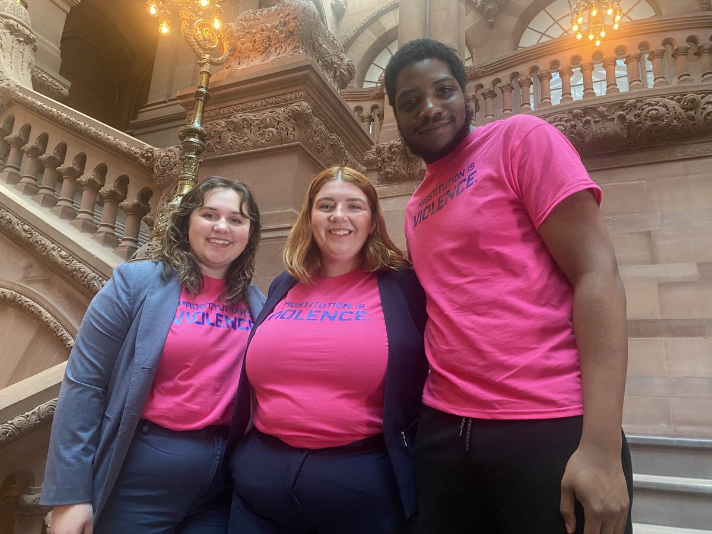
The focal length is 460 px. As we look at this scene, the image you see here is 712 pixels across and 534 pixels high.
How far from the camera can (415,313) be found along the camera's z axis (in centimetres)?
159

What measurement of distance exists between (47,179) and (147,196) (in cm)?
166

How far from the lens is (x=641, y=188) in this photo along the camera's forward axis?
5.38 metres

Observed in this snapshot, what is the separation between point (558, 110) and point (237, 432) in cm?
574

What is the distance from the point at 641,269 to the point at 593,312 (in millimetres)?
4815

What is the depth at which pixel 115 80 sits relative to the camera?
54.9ft

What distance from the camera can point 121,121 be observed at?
16859 mm

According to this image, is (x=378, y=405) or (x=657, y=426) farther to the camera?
(x=657, y=426)

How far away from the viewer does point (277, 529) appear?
140 cm

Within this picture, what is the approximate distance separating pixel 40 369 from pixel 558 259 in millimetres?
5460

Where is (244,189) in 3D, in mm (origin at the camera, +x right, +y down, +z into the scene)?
(-489, -338, 2020)

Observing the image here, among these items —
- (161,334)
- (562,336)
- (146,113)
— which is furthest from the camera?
(146,113)

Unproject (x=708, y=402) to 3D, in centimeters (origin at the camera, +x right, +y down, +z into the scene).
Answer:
(327, 126, 429)

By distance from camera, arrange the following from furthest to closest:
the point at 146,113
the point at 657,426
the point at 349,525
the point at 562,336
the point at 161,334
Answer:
the point at 146,113 > the point at 657,426 > the point at 161,334 > the point at 349,525 > the point at 562,336

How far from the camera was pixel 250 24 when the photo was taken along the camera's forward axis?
13.1 ft

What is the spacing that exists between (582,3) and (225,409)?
9.04 m

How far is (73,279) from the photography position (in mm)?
4477

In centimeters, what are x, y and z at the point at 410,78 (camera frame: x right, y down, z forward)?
(17, -60, 148)

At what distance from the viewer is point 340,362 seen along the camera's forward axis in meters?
1.44

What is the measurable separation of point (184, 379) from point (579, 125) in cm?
564

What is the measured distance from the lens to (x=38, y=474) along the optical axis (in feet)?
8.59

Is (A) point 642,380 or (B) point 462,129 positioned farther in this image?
(A) point 642,380

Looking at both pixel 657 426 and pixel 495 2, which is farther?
pixel 495 2
